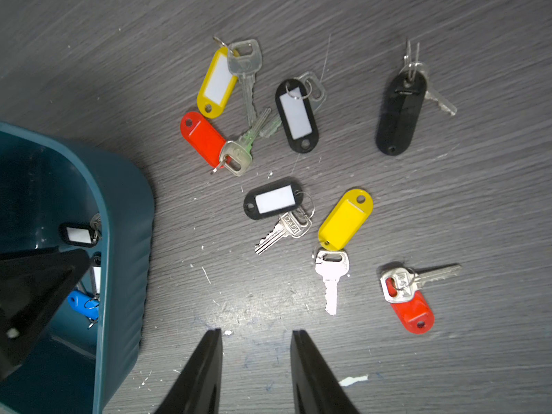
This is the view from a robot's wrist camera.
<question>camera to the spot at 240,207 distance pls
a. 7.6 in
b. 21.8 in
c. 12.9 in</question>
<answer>a. 7.6 in</answer>
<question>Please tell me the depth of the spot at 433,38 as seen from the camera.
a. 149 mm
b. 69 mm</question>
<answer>a. 149 mm</answer>
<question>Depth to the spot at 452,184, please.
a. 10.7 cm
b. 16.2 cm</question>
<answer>b. 16.2 cm</answer>
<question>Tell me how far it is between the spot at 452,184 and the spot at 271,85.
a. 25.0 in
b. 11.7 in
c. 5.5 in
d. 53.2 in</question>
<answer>c. 5.5 in</answer>
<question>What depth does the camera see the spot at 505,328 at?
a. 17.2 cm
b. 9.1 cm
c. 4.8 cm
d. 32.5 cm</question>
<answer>a. 17.2 cm</answer>
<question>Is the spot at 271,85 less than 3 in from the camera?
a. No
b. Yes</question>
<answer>a. No</answer>
